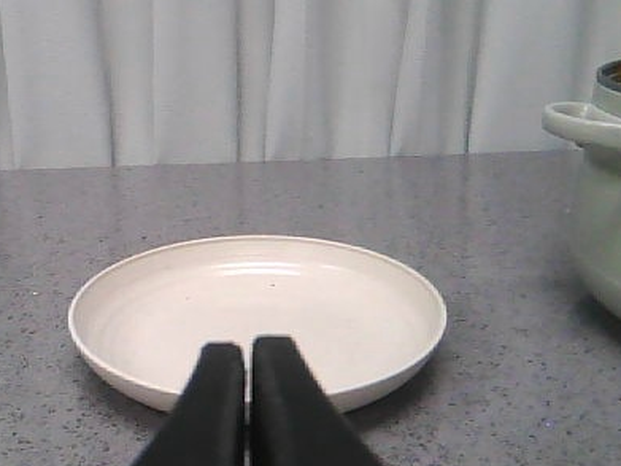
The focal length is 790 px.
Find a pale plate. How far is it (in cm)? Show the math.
Position in the image: (366, 322)
Edge pixels: (69, 322), (445, 322)
Span in pixels = 445 - 69 = 376 px
Physical span ≈ 19.0 cm
Distance = focal length · physical span / span in pixels = 790 · 19.0 / 376 = 39.9 cm
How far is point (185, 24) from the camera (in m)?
0.765
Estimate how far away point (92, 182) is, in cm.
75.3
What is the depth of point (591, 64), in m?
0.827
